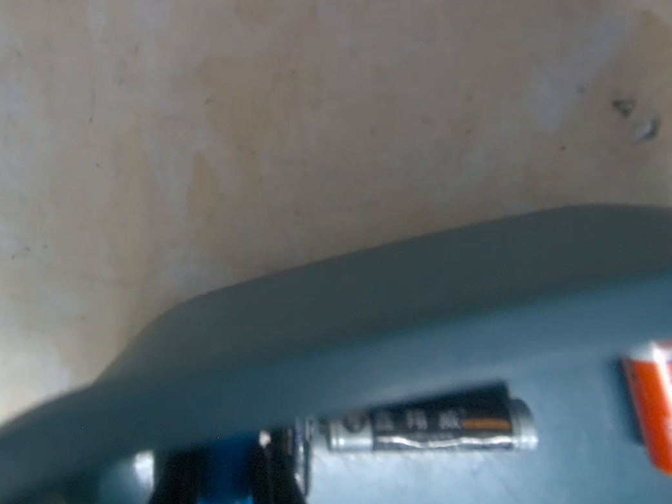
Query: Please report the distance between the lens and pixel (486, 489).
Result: About 12 cm.
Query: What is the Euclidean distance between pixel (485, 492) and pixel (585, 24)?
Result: About 10 cm.
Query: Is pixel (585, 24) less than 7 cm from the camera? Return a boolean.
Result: False
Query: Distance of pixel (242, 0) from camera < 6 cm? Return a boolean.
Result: False
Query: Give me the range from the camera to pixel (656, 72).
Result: About 10 cm.
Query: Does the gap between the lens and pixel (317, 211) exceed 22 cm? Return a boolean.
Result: False
